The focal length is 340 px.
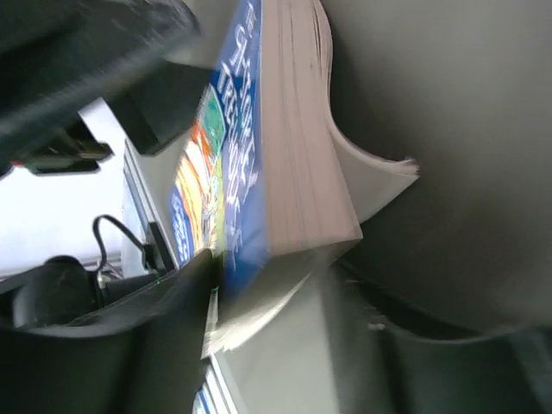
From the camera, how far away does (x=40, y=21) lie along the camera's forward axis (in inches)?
4.52

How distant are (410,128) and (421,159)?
0.011 meters

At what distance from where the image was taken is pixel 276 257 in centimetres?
9.6

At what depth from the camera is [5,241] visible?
1.848 ft

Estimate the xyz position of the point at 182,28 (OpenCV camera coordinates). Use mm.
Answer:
(-32, -63, 116)

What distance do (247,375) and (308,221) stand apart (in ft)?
0.583

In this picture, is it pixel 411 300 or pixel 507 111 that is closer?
pixel 507 111

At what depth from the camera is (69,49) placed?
11.6 cm

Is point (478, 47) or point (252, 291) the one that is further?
point (252, 291)

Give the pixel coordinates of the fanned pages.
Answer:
(302,172)

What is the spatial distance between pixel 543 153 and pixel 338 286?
62 millimetres

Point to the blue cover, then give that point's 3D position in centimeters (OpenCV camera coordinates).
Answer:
(237,172), at (-1.5, -1.4, 13.0)

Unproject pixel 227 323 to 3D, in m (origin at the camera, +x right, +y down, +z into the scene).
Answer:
(-0.020, 0.046, 0.136)

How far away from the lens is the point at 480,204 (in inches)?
3.63

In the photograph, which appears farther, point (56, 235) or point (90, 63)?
point (56, 235)

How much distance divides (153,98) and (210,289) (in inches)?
5.81

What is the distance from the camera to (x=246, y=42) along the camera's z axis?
0.440 feet

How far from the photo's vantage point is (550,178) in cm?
7.9

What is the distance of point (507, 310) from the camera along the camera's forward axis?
3.50 inches
